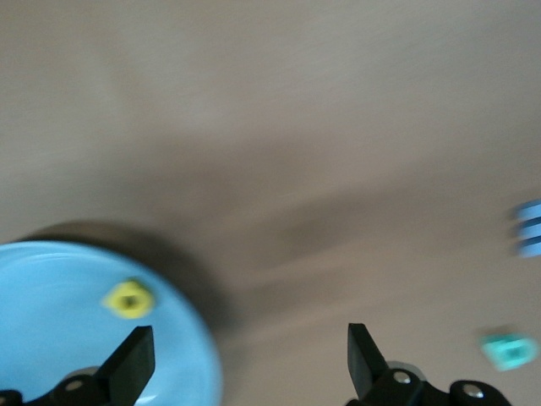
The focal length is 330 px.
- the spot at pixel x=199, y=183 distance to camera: 0.20 m
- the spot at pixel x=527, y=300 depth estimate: 0.23 m
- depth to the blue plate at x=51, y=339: 0.23 m
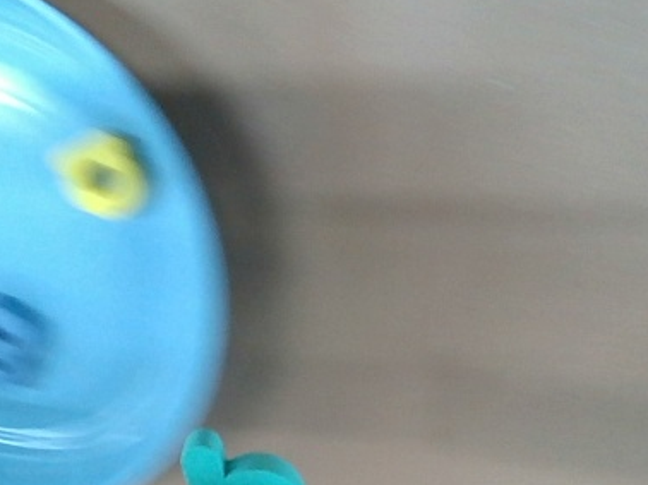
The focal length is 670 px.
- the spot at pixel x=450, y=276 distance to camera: 0.21 m
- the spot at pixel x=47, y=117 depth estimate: 0.22 m
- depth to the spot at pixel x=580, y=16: 0.19 m
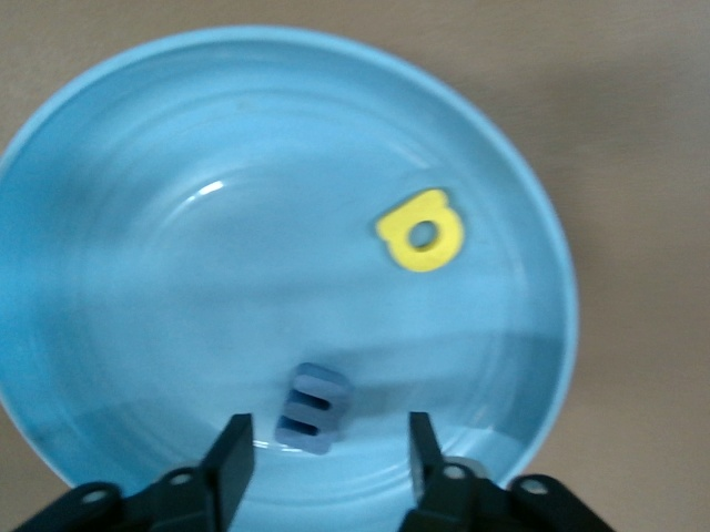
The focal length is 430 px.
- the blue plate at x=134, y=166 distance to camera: 0.14 m
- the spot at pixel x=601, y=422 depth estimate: 0.18 m
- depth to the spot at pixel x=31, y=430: 0.15 m
